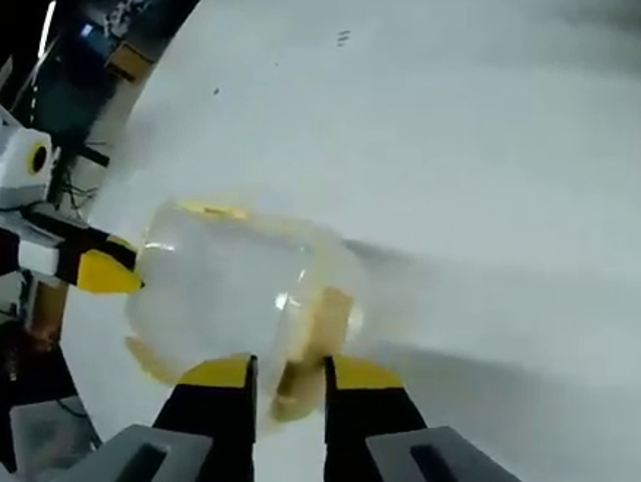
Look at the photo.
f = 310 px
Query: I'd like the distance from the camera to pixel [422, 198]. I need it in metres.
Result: 0.190 m
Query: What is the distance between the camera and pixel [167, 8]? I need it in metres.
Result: 3.649 m
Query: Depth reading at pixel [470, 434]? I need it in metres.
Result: 0.131 m
